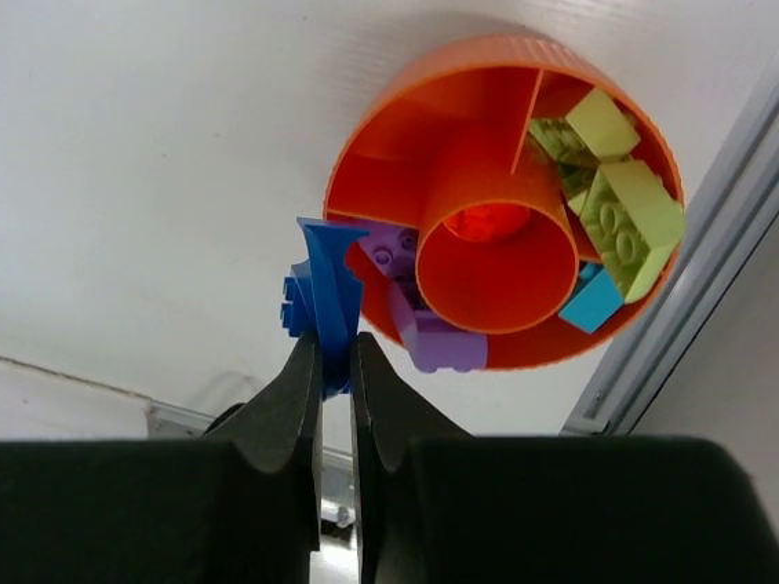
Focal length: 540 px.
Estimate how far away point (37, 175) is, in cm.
37.4
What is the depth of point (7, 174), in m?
0.38
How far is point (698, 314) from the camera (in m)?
0.37
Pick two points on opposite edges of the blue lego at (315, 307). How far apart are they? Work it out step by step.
Real span ≈ 2.1 cm
Edges: (283, 304), (358, 312)
Span in the image = √((358 − 283)² + (312 − 304)²) = 75 px
